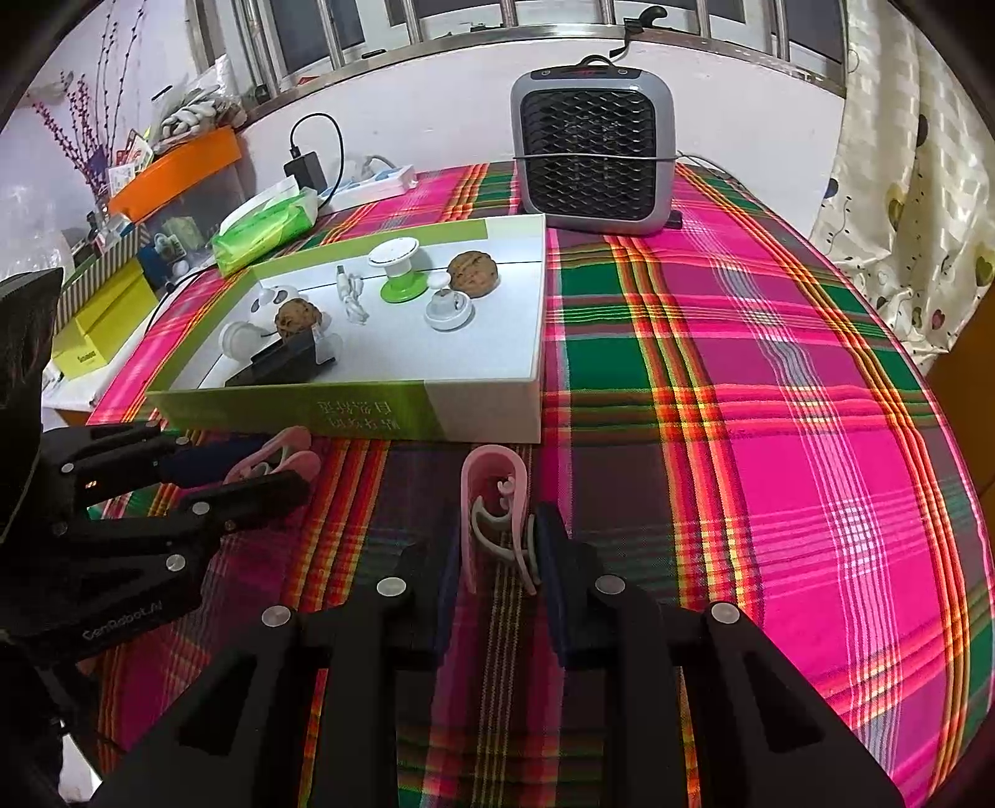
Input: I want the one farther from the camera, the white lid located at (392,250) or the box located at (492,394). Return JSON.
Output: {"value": "white lid"}
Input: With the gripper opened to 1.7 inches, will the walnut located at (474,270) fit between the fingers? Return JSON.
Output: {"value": true}
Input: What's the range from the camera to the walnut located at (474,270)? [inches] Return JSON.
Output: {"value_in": 8.1}
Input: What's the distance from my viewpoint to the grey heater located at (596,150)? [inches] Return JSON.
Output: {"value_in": 8.1}
